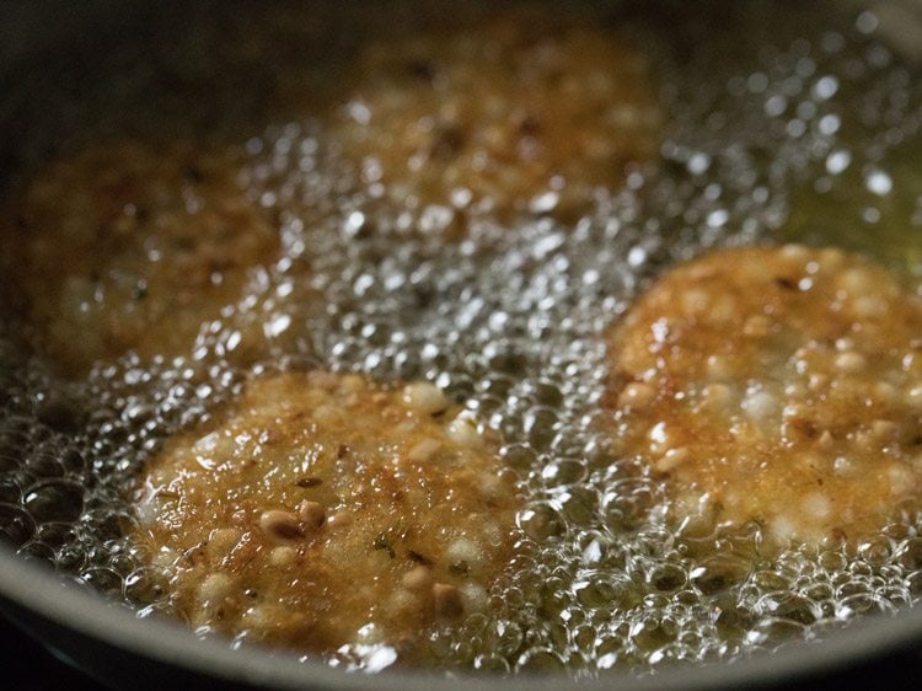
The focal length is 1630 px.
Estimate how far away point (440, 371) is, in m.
0.310
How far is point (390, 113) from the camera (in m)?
0.350
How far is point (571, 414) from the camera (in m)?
0.303
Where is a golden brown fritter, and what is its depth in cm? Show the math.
Location: (330, 515)
Opposite edges: (141, 515), (514, 515)
Size in the image = 514 − 141 = 373 px
True size ≈ 6.3 cm
Depth = focal length × true size ÷ size in the image = 1630 × 6.3 ÷ 373 = 27.5 cm
